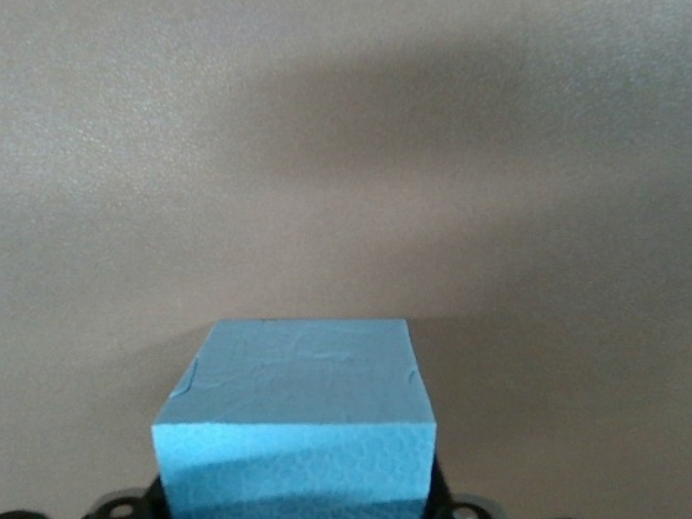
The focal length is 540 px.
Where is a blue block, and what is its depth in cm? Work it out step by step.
Position in the image: (296, 428)
Edge pixels: (159, 463), (431, 463)
Apparent size = 431 - 159 = 272 px
Physical size ≈ 5.9 cm
Distance from the camera = focal length · physical size / apparent size = 540 · 5.9 / 272 = 11.7 cm
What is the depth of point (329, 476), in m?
0.119
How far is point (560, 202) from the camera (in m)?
0.155
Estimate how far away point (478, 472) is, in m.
0.181
